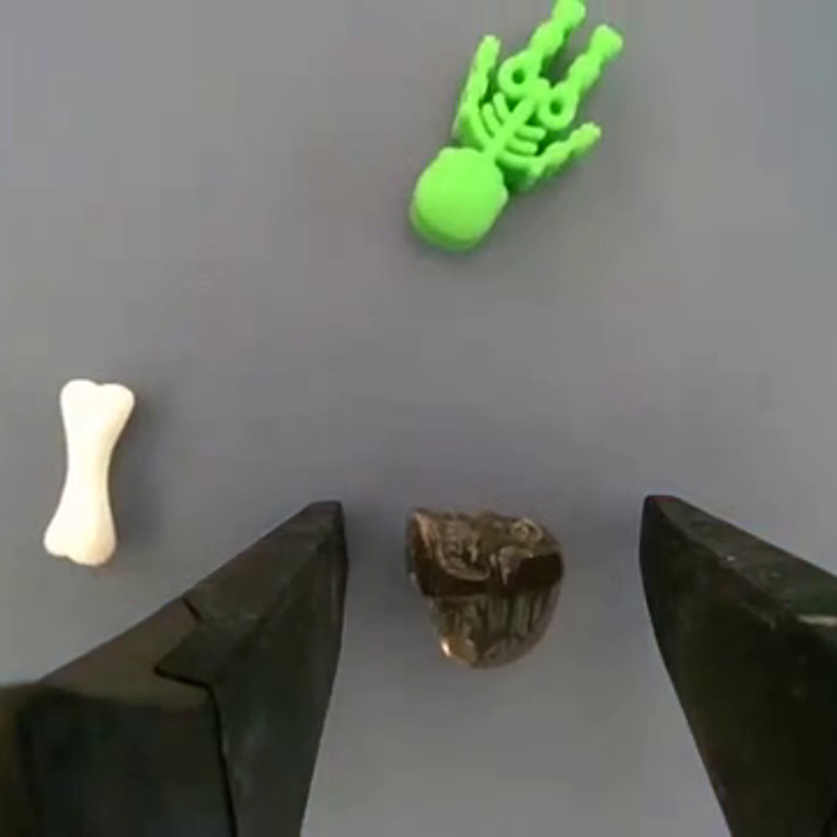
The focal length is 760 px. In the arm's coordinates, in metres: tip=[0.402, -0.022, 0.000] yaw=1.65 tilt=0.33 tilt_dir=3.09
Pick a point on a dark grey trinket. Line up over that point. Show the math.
Dark grey trinket: at (487, 580)
Where the gripper would land: (489, 547)
Gap right in the picture ≈ -0.002 m
Gap up in the picture ≈ -0.002 m
Picture right, in the arm's axes = (cos(yaw), sin(yaw)) = (cos(1.65), sin(1.65)) = (-0.079, 0.997)
Picture up, in the arm's axes = (-sin(yaw), cos(yaw)) = (-0.997, -0.079)
Move = gap right × picture right + gap up × picture up = -0.002 × (-0.079, 0.997) + (-0.002) × (-0.997, -0.079) = (0.002, -0.002) m
New position = tip + move = (0.402, -0.022) + (0.002, -0.002) = (0.404, -0.024) m
Distance to move = √(0.002² + (-0.002)²) = 0.003 m
Lined up to begin with (within 0.02 m)? 0.003 < 0.02, so yes
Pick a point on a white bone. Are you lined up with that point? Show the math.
White bone: at (87, 473)
Where the gripper would land: (489, 547)
Gap right in the picture ≈ -0.055 m
Gap up in the picture ≈ 0.011 m
Picture right, in the arm's axes = (cos(yaw), sin(yaw)) = (cos(1.65), sin(1.65)) = (-0.079, 0.997)
Picture up, in the arm's axes = (-sin(yaw), cos(yaw)) = (-0.997, -0.079)
Move = gap right × picture right + gap up × picture up = -0.055 × (-0.079, 0.997) + 0.011 × (-0.997, -0.079) = (-0.007, -0.056) m
New position = tip + move = (0.402, -0.022) + (-0.007, -0.056) = (0.395, -0.078) m
Distance to move = √((-0.007)² + (-0.056)²) = 0.056 m
Lined up (within 0.02 m)? 0.056 ≥ 0.02, so no
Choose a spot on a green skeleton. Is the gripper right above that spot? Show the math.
Green skeleton: at (517, 129)
Where the gripper would land: (489, 547)
Gap right in the picture ≈ 0.001 m
Gap up in the picture ≈ 0.056 m
Picture right, in the arm's axes = (cos(yaw), sin(yaw)) = (cos(1.65), sin(1.65)) = (-0.079, 0.997)
Picture up, in the arm's axes = (-sin(yaw), cos(yaw)) = (-0.997, -0.079)
Move = gap right × picture right + gap up × picture up = 0.001 × (-0.079, 0.997) + 0.056 × (-0.997, -0.079) = (-0.056, -0.003) m
New position = tip + move = (0.402, -0.022) + (-0.056, -0.003) = (0.346, -0.025) m
Distance to move = √((-0.056)² + (-0.003)²) = 0.056 m
Lined up (within 0.02 m)? 0.056 ≥ 0.02, so no
